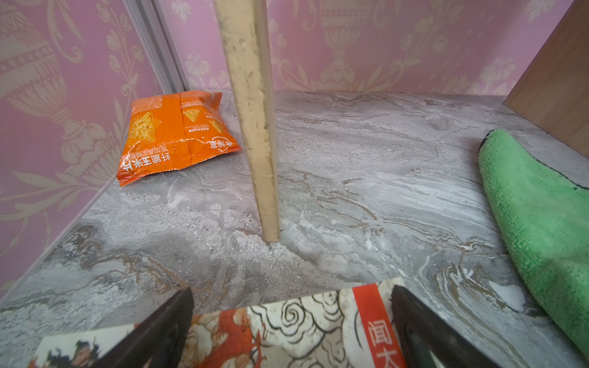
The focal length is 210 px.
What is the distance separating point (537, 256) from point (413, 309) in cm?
15.9

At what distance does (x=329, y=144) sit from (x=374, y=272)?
161mm

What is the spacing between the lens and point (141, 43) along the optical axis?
1.132ft

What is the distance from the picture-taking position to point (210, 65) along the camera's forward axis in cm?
40.1

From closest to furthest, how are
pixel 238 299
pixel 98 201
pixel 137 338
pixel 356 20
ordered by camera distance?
pixel 137 338
pixel 238 299
pixel 98 201
pixel 356 20

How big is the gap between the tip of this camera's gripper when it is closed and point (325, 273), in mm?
77

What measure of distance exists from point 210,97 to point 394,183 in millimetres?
259

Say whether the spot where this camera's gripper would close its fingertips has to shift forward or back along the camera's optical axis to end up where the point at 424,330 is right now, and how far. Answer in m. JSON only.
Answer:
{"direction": "back", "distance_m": 0.023}

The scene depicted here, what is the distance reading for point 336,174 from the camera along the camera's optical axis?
23.8 cm

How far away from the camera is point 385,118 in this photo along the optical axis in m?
0.315

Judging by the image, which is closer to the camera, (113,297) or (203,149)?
(113,297)

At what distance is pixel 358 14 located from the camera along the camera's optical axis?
32.5 centimetres

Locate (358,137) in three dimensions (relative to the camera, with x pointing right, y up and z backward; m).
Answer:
(0.092, 0.056, -0.285)

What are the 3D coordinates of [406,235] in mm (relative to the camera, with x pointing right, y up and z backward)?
(102, -46, -186)

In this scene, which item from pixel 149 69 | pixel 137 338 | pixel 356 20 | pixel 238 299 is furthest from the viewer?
pixel 149 69

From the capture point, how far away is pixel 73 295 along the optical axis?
0.159 meters

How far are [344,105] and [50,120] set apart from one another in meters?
0.381

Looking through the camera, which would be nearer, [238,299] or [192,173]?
[238,299]

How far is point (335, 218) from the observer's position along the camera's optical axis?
19.9cm

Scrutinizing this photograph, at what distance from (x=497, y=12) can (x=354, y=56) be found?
8.37 inches

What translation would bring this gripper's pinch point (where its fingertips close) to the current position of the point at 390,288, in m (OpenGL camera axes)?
(0.048, 0.002, -0.004)

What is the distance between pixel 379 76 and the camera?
381mm

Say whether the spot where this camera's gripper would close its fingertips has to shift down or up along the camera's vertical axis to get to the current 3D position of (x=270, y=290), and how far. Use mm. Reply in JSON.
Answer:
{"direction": "down", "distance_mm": 28}

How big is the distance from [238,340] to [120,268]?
14.4cm

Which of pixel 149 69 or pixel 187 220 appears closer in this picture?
pixel 187 220

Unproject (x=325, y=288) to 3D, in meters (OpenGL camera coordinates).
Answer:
(0.026, -0.077, -0.158)

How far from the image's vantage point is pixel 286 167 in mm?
247
